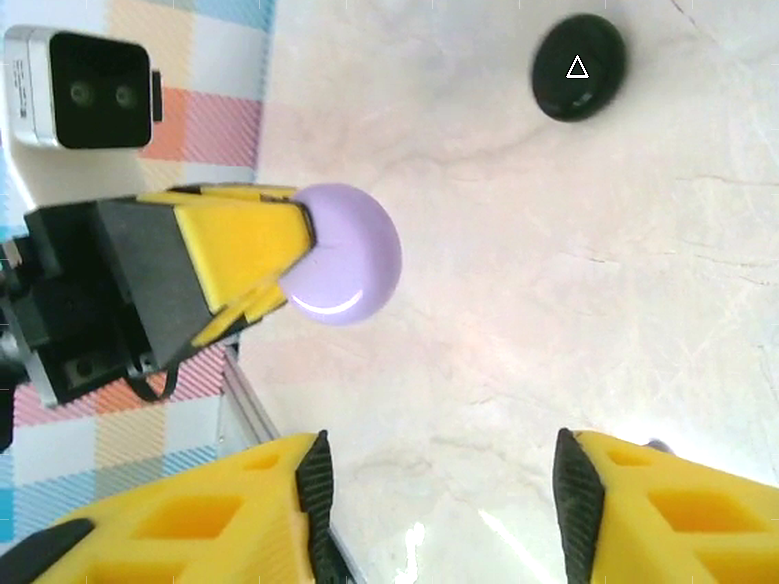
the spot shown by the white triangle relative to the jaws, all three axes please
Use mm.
64 mm to the right, 42 mm up, 192 mm forward.
